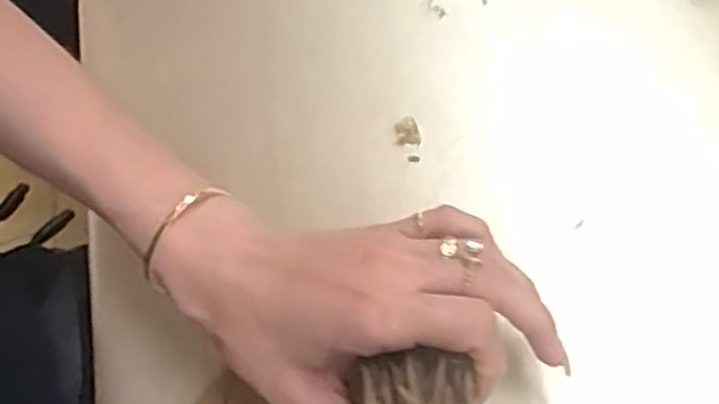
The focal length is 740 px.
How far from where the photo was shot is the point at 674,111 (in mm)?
369

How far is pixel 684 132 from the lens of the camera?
365 mm

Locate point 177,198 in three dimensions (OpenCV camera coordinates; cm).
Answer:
(-7.6, -0.4, 32.9)

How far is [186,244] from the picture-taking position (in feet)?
1.051

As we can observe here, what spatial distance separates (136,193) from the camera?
32.6 centimetres

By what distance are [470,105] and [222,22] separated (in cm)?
16.0

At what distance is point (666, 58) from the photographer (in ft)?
1.242

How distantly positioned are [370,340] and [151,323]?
0.470 feet

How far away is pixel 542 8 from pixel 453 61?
6.2 centimetres

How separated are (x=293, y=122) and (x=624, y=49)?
18.7 centimetres

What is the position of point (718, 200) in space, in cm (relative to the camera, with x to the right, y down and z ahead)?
(17.8, -0.1, 35.1)

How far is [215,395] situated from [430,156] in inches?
5.89

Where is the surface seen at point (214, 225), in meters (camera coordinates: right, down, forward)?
(-0.060, 0.008, 0.329)

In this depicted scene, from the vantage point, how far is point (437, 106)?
393 mm

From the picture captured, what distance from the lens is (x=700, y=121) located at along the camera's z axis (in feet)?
1.192

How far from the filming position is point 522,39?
1.323ft

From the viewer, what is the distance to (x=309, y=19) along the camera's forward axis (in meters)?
0.431
